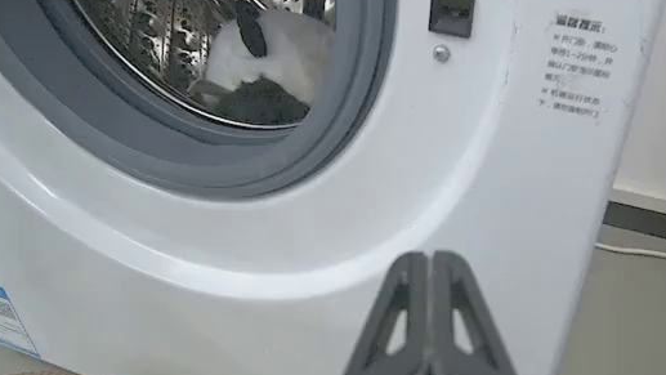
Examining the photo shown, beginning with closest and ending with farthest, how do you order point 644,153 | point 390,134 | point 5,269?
1. point 390,134
2. point 5,269
3. point 644,153

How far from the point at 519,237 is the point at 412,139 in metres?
0.086

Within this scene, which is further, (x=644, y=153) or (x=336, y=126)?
(x=644, y=153)

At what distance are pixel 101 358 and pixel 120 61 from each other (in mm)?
306

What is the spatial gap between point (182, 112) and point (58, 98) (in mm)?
97

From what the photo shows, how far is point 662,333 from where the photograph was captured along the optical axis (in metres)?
0.753

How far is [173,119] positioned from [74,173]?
0.091 metres

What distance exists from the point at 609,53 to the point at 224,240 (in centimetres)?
32.4

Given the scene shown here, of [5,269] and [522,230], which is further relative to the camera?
[5,269]

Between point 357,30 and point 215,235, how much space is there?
0.729 ft

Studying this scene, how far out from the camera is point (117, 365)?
66.0 cm

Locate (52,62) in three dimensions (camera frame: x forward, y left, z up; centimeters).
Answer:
(52.4, 21.5, 9.6)

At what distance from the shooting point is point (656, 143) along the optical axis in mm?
840

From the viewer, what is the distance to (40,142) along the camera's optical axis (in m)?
0.544

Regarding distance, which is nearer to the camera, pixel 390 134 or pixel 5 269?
pixel 390 134

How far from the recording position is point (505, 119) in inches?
12.60

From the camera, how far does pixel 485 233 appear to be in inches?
14.31

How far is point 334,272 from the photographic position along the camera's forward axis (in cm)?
45.7

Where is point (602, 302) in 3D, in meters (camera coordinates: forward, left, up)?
(0.804, -0.362, -0.153)

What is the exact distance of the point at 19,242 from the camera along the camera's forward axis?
0.605 metres

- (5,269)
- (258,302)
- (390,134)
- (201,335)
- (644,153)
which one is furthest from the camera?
(644,153)

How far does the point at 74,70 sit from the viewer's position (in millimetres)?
537

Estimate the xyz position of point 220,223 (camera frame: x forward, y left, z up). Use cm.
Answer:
(49.7, 8.5, -2.8)
